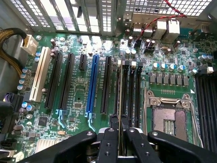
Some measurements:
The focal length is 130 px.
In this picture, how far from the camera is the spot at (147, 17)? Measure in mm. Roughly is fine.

Approximately 208mm.

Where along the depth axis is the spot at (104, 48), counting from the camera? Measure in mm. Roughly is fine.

Approximately 225mm.

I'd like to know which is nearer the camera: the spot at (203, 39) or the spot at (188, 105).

The spot at (188, 105).

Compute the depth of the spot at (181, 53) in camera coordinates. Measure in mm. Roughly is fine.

Approximately 222mm.

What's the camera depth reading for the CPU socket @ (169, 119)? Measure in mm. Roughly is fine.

Approximately 191mm.

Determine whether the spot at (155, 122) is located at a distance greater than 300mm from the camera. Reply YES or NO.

NO.

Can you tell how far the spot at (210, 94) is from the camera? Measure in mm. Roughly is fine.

Approximately 200mm.

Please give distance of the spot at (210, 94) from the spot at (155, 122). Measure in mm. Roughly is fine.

Approximately 97mm.

